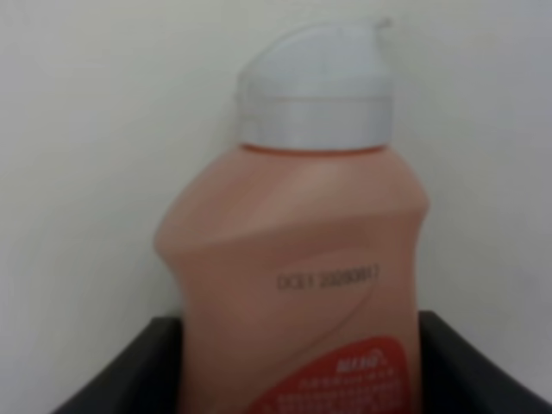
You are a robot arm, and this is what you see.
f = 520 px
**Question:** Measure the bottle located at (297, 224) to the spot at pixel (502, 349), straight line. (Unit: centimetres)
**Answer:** approximately 9.0 centimetres

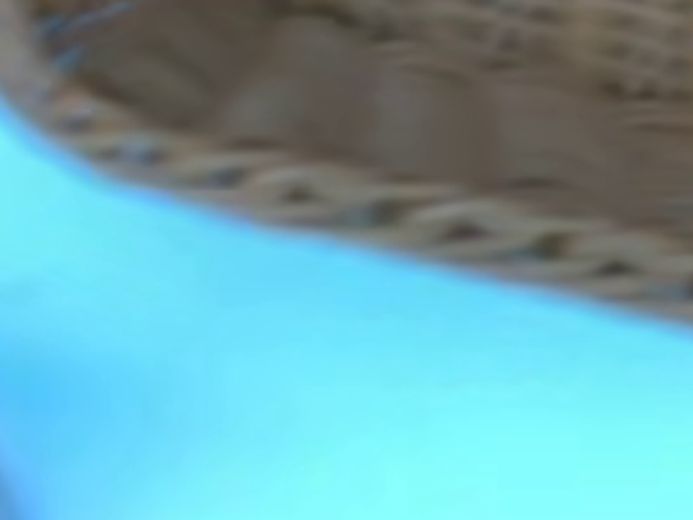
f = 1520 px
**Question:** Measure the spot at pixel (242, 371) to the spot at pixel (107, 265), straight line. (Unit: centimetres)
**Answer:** approximately 3.4 centimetres

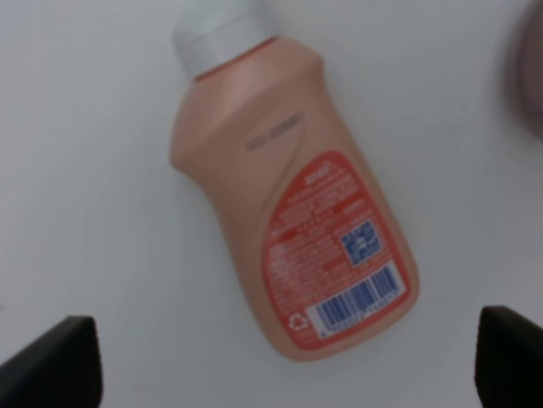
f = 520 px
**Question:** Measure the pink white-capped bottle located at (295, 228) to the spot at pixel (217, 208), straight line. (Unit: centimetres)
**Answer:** approximately 2.6 centimetres

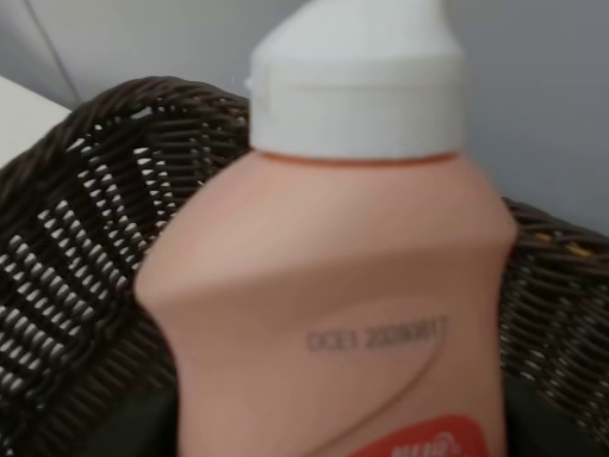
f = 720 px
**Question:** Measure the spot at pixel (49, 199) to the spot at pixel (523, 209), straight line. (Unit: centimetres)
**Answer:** approximately 19.6 centimetres

